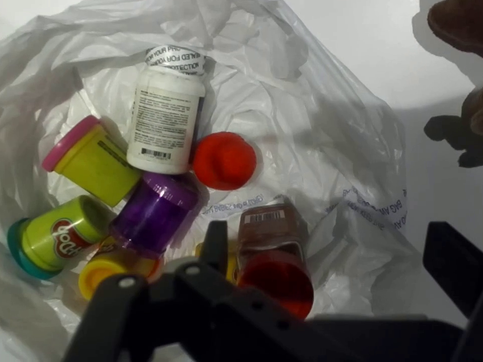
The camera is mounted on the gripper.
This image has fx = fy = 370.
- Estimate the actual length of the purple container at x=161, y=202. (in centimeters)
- Roughly 5.8 centimeters
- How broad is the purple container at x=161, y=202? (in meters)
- Roughly 0.040 meters
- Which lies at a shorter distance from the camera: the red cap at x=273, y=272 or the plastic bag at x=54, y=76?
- The red cap
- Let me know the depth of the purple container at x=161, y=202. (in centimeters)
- Roughly 25.2 centimeters
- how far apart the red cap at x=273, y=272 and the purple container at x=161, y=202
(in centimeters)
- Roughly 9.7 centimeters
